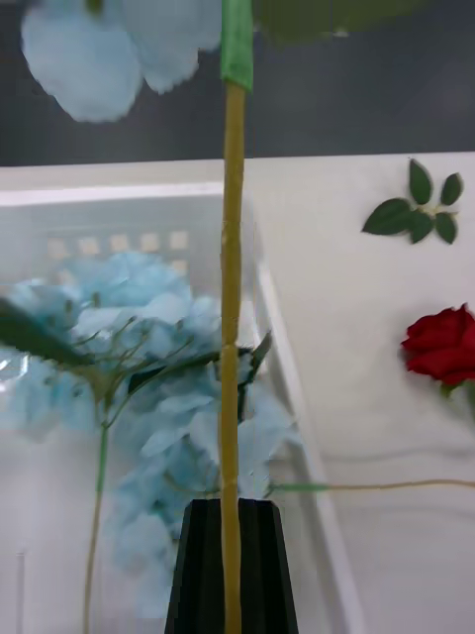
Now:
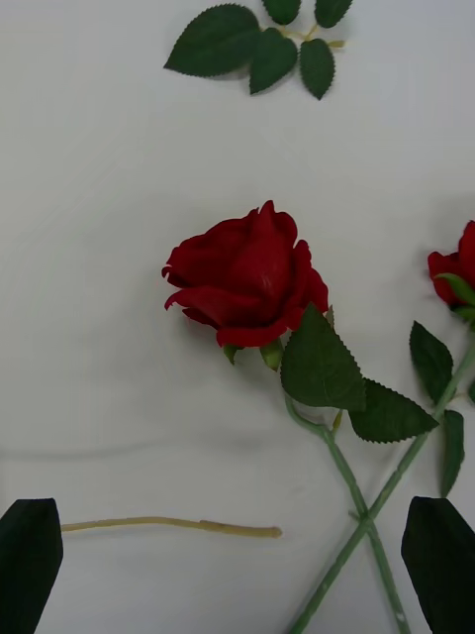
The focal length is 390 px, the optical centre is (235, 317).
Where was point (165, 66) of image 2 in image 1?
[361, 231]
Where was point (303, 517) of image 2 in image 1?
out of view
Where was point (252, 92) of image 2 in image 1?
[413, 242]
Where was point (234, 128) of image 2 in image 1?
[407, 263]
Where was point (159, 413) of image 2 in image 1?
[404, 432]
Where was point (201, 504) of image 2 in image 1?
[442, 492]
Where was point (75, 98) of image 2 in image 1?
[318, 250]
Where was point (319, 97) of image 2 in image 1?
[450, 243]
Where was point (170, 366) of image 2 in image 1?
[404, 403]
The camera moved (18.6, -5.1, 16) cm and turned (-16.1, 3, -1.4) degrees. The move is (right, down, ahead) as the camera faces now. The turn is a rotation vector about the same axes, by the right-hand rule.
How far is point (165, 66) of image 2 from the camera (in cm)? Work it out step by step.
In image 1: (361, 231)
Lens distortion: small
Without the rotation = (361, 231) rotated by (16.1, -3, 1.4) degrees = (355, 111)
Shift in x = 355 - 165 = 190 px
Pixels from centre = 355 - 235 = 120 px
Depth = (focal length · move right - pixels from centre · move ahead) / shift = (390 · 18.6 - 120 · 16) / 190 = (7254 - 1920) / 190 = 5334 / 190 = 28.1 cm
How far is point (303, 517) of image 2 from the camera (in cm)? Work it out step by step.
In image 1: out of view, so can't triangulate
Depth ≈ 23.7 cm
